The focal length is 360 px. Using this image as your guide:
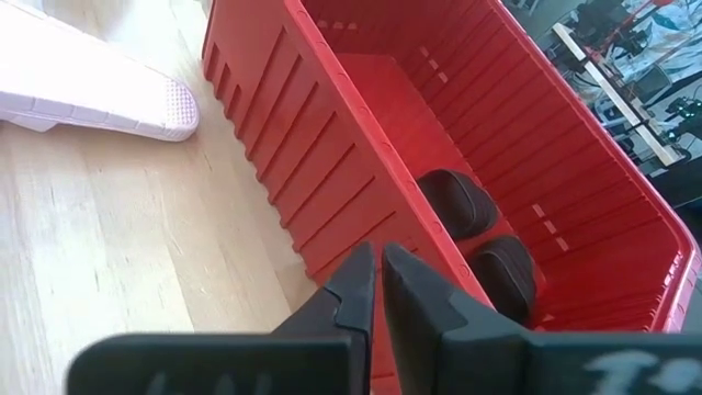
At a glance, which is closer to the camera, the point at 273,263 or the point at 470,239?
the point at 273,263

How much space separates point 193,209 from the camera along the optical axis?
0.371 meters

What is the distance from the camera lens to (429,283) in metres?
0.075

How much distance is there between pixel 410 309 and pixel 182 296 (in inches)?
11.88

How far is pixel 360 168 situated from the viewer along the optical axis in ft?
0.949

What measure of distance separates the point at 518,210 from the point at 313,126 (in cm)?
44.8

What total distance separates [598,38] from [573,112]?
10.269 feet

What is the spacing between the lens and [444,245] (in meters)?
0.237

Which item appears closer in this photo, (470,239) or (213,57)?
(213,57)

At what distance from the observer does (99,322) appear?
0.280 metres

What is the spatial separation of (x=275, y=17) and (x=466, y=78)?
42.0cm

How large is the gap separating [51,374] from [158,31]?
40.7 centimetres

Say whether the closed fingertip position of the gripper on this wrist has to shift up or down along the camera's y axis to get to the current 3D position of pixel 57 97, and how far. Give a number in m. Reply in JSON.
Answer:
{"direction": "up", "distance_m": 0.101}

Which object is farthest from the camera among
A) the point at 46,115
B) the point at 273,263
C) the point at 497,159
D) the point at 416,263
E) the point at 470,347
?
the point at 497,159

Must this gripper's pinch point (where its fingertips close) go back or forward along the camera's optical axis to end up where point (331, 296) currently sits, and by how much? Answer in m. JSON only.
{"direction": "back", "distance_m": 0.041}

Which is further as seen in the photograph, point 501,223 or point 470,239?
point 501,223

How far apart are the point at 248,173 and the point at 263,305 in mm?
158

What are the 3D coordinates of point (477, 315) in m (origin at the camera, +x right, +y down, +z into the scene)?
(0.022, 0.021, 0.062)

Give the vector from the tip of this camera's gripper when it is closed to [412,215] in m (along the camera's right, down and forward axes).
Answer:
(0.032, -0.005, 0.133)

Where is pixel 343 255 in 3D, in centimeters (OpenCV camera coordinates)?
(-0.6, 5.8, 34.4)

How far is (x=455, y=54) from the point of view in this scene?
0.637 metres

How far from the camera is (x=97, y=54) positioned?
339mm

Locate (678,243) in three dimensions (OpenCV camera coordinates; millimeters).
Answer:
(426, 63, 460)

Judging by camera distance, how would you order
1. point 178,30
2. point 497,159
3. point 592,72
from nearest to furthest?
point 178,30
point 497,159
point 592,72

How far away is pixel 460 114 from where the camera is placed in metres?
0.657

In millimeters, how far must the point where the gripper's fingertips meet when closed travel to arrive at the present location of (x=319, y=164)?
232

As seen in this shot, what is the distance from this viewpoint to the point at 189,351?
0.111 feet
